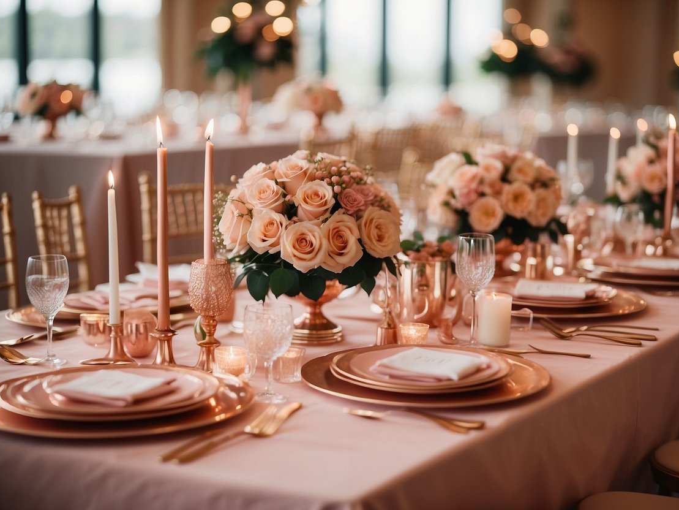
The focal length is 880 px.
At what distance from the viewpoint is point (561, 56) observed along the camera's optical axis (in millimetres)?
9683

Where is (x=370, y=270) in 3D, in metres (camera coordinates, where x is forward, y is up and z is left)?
(1.67, -0.03, -0.06)

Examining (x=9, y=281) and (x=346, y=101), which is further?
(x=346, y=101)

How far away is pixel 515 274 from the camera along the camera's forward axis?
7.95 ft

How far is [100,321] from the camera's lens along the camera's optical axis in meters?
1.66

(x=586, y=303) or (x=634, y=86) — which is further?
(x=634, y=86)

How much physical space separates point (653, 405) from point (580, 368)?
0.99 ft

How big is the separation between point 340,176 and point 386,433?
61cm

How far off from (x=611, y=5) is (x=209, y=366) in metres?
15.5

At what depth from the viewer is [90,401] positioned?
1230 millimetres

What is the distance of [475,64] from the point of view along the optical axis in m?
14.3

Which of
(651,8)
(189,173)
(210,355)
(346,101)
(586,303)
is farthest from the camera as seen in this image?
(651,8)

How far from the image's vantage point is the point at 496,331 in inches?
68.0

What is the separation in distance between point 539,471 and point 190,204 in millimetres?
3651

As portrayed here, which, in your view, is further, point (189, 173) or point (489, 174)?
point (189, 173)

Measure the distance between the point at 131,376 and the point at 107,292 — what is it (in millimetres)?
770

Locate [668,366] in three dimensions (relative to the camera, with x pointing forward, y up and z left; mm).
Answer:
(1791, -227, -670)

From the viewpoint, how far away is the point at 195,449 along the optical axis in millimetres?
1152

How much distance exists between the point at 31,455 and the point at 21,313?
2.75ft

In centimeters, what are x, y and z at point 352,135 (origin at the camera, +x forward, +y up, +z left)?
(521, 71, -8)

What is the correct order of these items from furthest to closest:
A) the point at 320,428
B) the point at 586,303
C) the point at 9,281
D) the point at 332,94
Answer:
the point at 332,94
the point at 9,281
the point at 586,303
the point at 320,428

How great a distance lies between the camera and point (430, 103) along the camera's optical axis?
13668 mm

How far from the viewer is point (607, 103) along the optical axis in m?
15.1
